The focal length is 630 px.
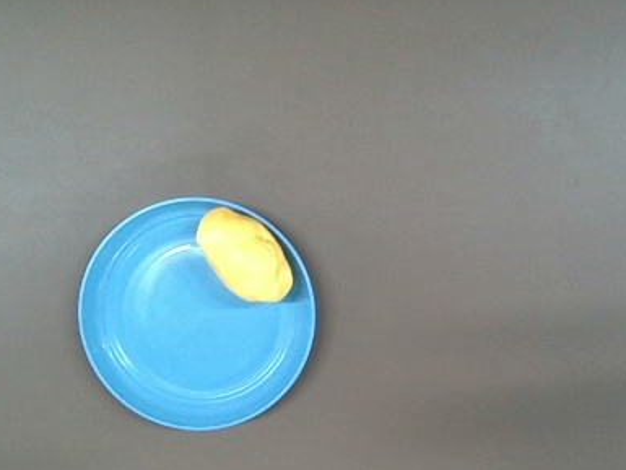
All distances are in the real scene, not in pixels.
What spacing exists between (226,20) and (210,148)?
0.352 feet

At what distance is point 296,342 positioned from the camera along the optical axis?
53.8cm

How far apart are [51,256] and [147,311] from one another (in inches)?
3.78

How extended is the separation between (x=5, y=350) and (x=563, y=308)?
49.5 cm

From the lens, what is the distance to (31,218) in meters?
0.55

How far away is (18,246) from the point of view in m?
0.55

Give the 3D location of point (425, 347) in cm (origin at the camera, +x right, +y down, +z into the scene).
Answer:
(10.0, 10.0, 55.3)

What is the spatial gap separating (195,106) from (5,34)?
0.549 ft

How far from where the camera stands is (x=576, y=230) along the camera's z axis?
1.822 feet

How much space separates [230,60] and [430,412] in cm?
35.2

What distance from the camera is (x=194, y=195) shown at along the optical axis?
0.55 meters

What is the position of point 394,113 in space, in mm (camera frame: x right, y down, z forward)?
(70, -103, 551)

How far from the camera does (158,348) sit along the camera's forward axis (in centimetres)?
54.1

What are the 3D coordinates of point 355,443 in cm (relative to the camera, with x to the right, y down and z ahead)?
(3.8, 18.8, 55.3)

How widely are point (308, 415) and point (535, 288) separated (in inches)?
9.16

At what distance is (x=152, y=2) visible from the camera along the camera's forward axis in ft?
1.79

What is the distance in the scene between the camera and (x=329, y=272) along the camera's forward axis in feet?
1.81

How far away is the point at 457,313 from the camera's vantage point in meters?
0.55
